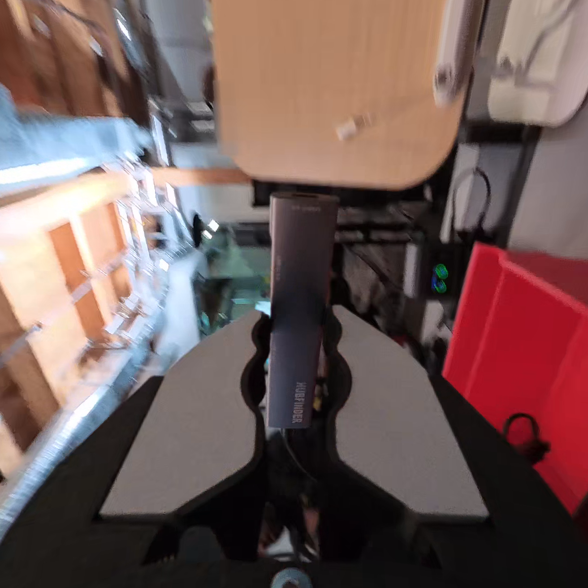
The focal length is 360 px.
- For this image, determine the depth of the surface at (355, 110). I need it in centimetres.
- 33.8 centimetres
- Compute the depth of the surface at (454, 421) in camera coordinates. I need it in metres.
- 0.077 metres
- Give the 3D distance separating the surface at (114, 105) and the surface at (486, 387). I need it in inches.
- 238.0 inches
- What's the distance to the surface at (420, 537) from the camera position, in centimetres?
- 5.6 centimetres
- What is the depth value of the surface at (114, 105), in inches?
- 204.9 inches
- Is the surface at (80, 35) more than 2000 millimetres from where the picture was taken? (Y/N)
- Y
